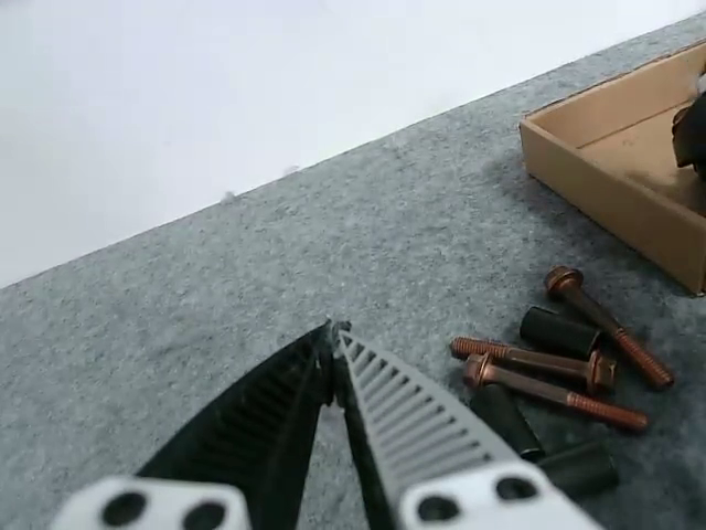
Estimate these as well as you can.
the table at <167, 366> z-depth:
29.0 cm
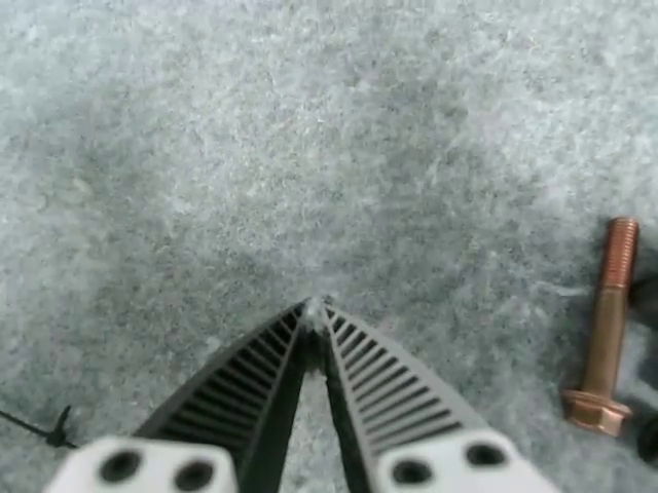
the spot at <509, 92> z-depth:
18.5 cm
